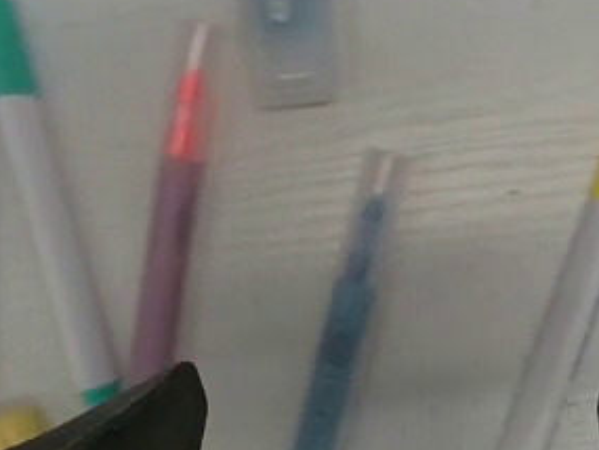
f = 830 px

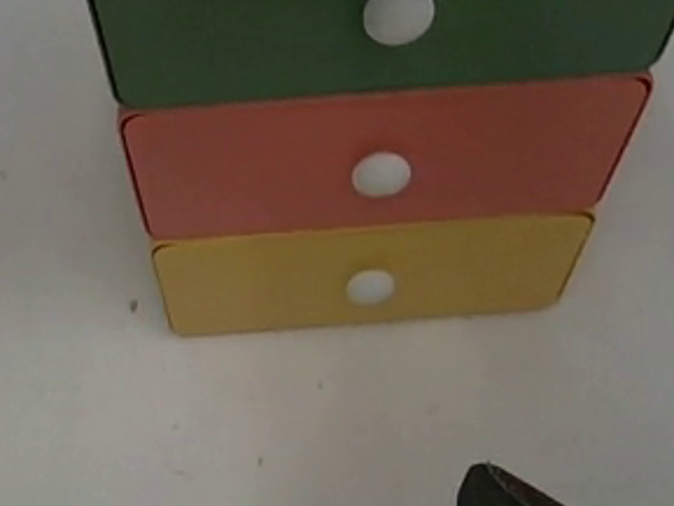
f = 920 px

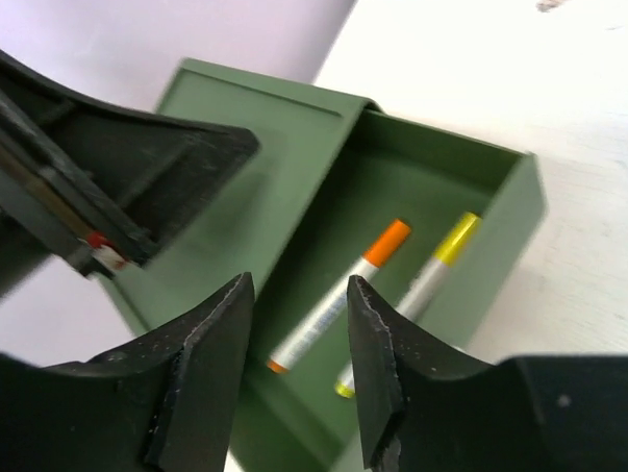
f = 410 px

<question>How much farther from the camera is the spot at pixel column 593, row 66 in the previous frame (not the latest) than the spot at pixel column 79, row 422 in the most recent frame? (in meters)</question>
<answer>0.275</answer>
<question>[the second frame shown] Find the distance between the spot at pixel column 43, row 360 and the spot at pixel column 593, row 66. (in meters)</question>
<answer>0.273</answer>
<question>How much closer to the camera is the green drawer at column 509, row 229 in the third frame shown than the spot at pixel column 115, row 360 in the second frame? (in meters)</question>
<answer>0.252</answer>
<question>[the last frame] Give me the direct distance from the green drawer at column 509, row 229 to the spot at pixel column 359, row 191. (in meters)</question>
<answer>0.104</answer>
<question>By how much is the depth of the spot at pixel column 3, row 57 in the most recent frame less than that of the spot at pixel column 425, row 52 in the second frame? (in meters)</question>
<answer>0.172</answer>
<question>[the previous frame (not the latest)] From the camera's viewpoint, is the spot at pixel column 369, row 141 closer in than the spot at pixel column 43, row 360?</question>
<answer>yes</answer>
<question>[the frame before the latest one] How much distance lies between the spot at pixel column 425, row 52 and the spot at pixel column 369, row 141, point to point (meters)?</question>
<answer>0.041</answer>
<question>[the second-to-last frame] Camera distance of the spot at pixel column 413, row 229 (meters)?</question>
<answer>0.381</answer>
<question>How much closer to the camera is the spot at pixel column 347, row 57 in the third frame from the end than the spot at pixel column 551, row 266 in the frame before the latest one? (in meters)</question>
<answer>0.171</answer>
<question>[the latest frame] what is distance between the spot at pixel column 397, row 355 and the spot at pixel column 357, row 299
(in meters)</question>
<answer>0.043</answer>
